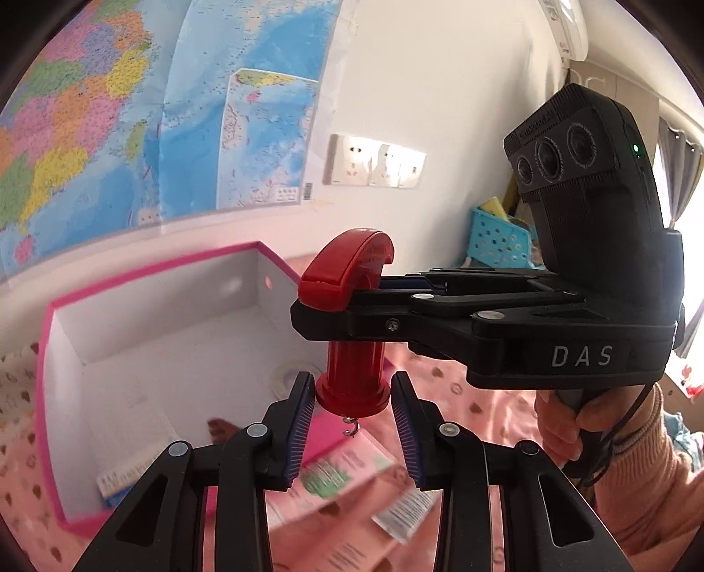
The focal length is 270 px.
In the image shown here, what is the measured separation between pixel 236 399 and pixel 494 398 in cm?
33.2

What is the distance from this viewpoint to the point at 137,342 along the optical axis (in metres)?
0.268

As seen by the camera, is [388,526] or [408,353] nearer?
[388,526]

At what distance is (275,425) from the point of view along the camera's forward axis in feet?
0.268

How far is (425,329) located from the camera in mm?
77

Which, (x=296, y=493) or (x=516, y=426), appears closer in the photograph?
(x=296, y=493)

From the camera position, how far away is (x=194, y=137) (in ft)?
0.729

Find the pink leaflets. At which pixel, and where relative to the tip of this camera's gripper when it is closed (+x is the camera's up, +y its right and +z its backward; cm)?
(348, 479), offset (-11.6, -0.4, -7.6)

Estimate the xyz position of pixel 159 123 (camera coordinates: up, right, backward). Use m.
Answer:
(0.200, -0.208, -0.182)

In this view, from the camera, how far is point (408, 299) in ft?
0.286

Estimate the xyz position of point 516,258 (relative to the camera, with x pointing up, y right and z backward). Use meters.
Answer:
(0.156, 0.504, -0.718)

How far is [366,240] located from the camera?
0.088 m

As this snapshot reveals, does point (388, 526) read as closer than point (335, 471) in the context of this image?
Yes

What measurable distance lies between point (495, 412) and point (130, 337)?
486 mm

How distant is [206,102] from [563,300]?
0.356 metres

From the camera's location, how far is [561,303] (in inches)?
2.79

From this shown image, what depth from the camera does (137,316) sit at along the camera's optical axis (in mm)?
252

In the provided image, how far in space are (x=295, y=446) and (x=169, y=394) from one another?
0.821 ft
